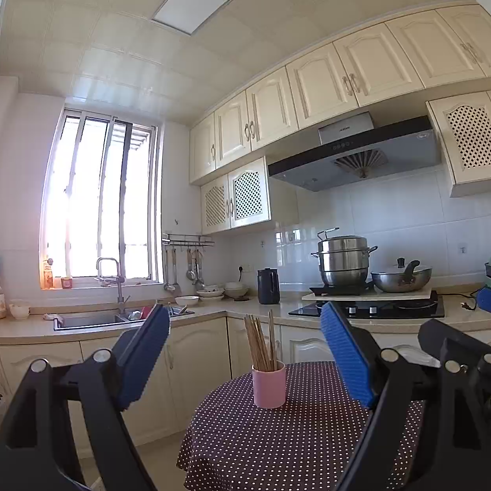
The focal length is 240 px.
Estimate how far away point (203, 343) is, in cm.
130.5
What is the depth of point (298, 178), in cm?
138.8
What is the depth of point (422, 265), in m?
1.135
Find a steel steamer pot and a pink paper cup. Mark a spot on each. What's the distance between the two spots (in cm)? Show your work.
Steel steamer pot: pixel (343, 255), depth ≈ 114.8 cm
Pink paper cup: pixel (269, 385), depth ≈ 50.5 cm
Offset in the image plane ≈ 52.2 cm
Depth offset = 114.8 - 50.5 = 64.3 cm
Total distance = √(offset in the image plane² + depth offset²) = √(52.2² + 64.3²) = 82.8 cm
